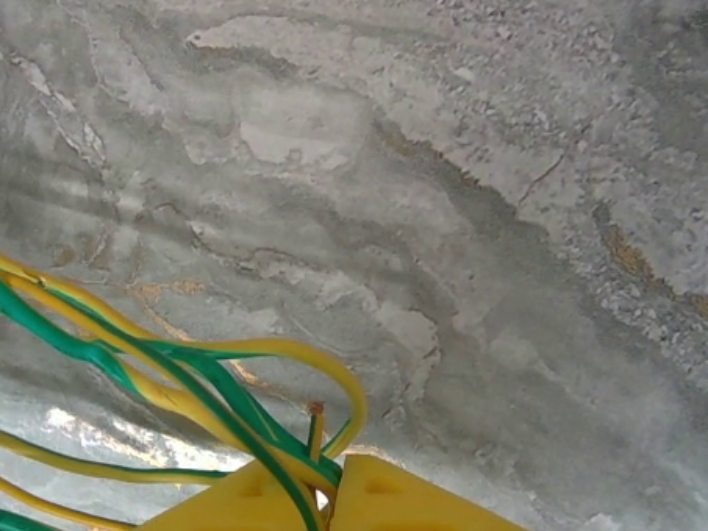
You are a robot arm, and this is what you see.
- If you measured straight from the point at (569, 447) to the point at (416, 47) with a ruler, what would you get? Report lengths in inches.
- I'd say 3.0 in.
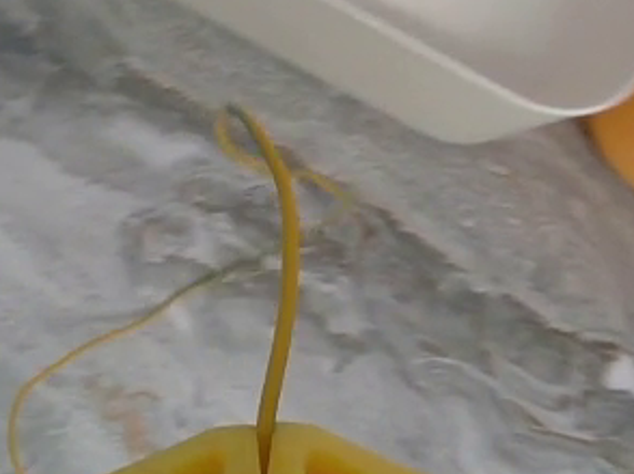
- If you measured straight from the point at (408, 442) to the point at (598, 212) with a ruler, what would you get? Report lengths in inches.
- I'd say 5.5 in.
